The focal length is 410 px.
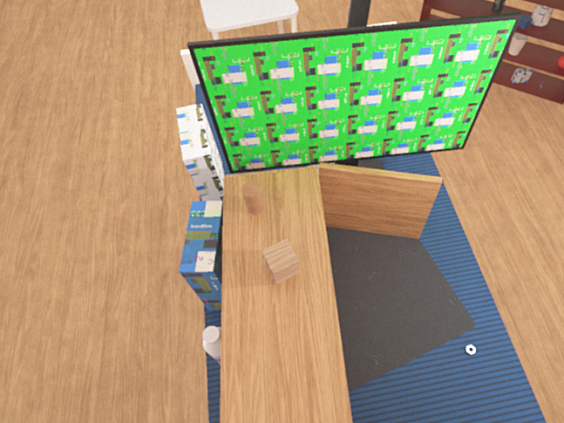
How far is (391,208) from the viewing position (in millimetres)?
873

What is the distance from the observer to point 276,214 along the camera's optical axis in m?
0.76

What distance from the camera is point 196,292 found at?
83.0cm

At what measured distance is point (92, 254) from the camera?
1856 mm

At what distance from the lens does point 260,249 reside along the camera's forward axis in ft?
2.38

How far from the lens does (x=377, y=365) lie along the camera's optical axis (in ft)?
2.71

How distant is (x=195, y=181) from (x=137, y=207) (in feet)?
3.71

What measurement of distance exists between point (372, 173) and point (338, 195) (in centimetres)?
11.2

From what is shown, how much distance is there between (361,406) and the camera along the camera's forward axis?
78.9 cm

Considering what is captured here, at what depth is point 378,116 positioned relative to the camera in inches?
32.79

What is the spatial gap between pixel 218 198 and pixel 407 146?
471mm

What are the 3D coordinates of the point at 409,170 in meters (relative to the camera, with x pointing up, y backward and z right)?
(0.111, -1.074, 0.343)

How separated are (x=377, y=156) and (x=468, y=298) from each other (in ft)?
1.26

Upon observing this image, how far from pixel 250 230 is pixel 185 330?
40.80 inches

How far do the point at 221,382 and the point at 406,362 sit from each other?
406 millimetres

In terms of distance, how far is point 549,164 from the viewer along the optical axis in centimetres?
187.7

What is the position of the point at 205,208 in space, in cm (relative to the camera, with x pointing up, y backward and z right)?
(0.7, -80.7, -14.8)

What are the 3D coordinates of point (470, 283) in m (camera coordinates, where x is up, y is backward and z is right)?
(-0.163, -0.895, 0.429)
